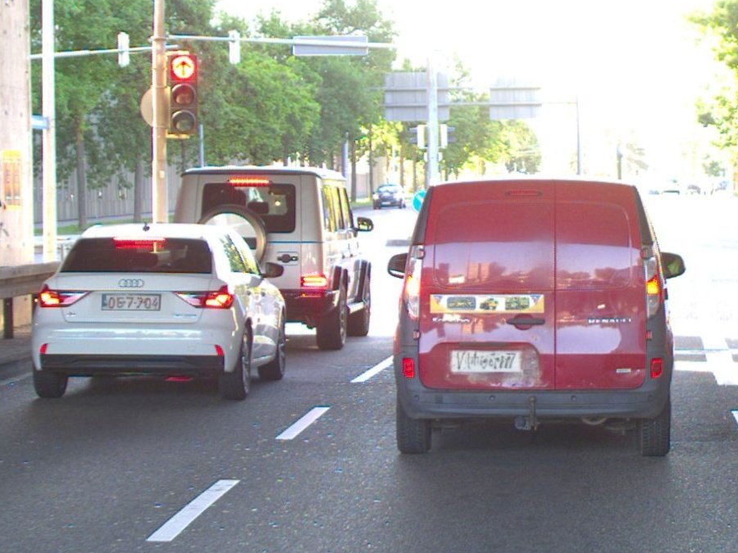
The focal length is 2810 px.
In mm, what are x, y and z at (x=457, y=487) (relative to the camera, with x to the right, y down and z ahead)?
(510, 1216, 16242)

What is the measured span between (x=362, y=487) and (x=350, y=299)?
13233mm

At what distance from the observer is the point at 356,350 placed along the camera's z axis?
1185 inches

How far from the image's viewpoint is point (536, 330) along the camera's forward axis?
57.0 ft

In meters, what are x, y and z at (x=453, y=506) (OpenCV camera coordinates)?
(0.45, 1.23, 15.09)

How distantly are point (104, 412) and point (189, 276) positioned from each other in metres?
1.44

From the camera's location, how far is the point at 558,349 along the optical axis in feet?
56.8

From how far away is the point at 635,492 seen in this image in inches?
625

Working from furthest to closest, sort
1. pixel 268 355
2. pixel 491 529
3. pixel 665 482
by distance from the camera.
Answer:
pixel 268 355, pixel 665 482, pixel 491 529

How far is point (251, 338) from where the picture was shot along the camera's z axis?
73.3 feet

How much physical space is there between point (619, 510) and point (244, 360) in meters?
7.85

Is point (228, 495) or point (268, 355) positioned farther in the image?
point (268, 355)

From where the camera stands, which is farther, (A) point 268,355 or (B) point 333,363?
(B) point 333,363

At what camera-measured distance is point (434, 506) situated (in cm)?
1506

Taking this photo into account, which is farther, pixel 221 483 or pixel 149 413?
pixel 149 413

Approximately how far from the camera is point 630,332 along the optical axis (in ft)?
57.0

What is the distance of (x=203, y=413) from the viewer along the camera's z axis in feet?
71.4

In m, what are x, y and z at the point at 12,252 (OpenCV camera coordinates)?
(-3.89, -0.26, 30.80)

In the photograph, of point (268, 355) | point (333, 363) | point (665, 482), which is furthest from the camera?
point (333, 363)

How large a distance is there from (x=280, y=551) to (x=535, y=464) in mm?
4758

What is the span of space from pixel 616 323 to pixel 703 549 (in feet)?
13.8

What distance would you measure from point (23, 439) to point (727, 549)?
7323 millimetres

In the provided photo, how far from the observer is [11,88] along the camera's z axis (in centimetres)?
3095
